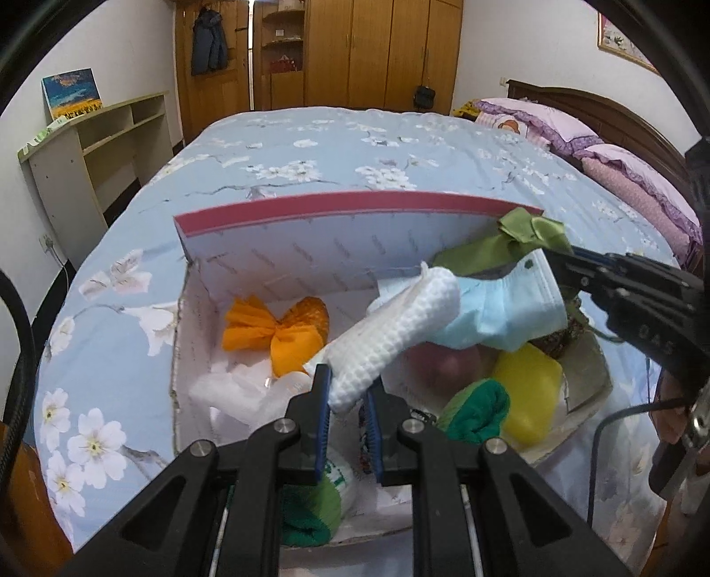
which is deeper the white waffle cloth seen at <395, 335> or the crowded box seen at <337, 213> The crowded box.
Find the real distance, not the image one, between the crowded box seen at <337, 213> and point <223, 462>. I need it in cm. roughly 14 cm
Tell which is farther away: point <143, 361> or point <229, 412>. That would be point <143, 361>.
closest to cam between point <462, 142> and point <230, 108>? Point <462, 142> is the nearer one.
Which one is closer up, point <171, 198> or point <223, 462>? That would be point <223, 462>.
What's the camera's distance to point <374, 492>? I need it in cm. Close to 13 cm.
